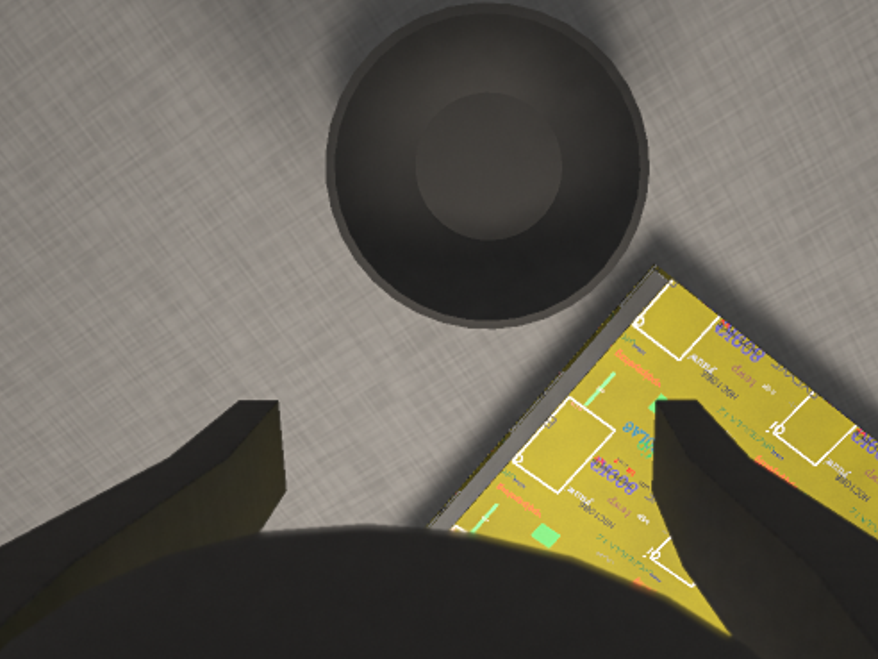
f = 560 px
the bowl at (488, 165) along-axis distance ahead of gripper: 9.6 cm
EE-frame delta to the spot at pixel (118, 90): 13.5 cm left / 8.7 cm up / 9.7 cm forward
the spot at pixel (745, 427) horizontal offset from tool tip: 10.0 cm right
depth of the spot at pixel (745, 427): 21.5 cm
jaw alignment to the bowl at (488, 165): 0.2 cm right / 5.9 cm up
